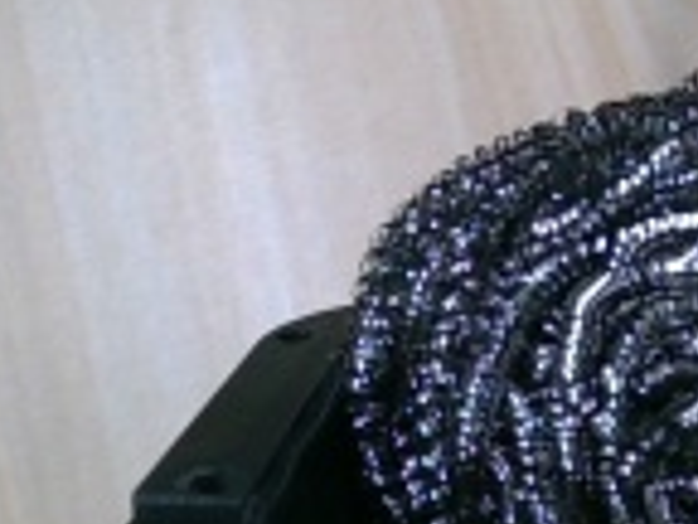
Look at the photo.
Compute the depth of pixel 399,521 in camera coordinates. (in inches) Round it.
3 in
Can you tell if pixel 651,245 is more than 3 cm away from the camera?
yes
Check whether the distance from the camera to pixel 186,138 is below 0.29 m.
yes
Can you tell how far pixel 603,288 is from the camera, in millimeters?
63 mm
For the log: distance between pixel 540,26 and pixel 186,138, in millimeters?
71 mm
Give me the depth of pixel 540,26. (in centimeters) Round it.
20 cm
